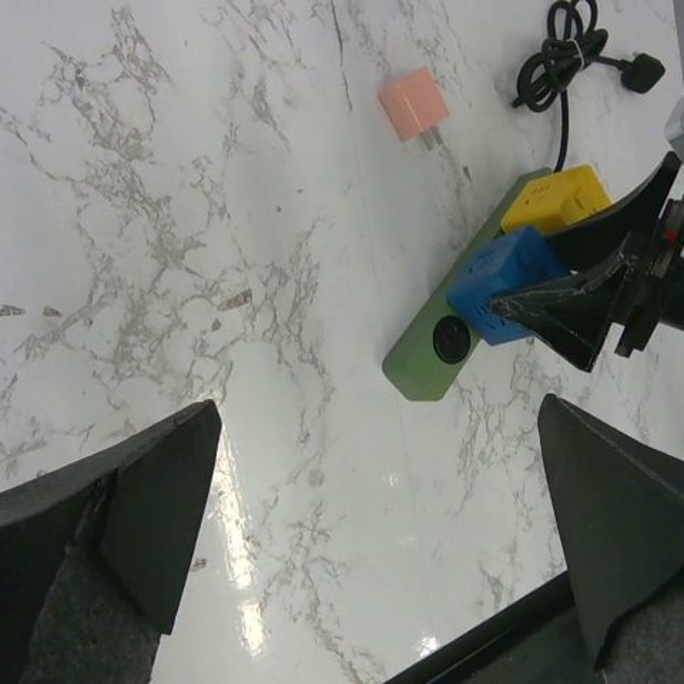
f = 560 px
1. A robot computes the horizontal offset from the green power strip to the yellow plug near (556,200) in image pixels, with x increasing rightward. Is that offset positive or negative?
Positive
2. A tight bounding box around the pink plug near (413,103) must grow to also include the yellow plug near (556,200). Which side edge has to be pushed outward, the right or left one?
Right
